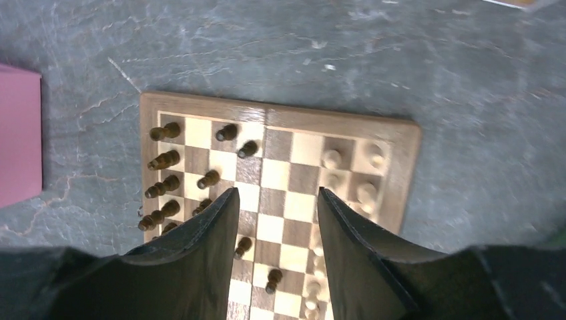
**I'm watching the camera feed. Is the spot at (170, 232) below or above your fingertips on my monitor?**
Below

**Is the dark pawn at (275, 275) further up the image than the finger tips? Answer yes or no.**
No

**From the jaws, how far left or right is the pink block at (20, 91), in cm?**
Left: 30.7 centimeters

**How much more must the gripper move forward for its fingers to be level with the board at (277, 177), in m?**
Approx. 0.093 meters

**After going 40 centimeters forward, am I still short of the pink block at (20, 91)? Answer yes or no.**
No

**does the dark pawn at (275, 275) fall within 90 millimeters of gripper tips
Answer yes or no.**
No

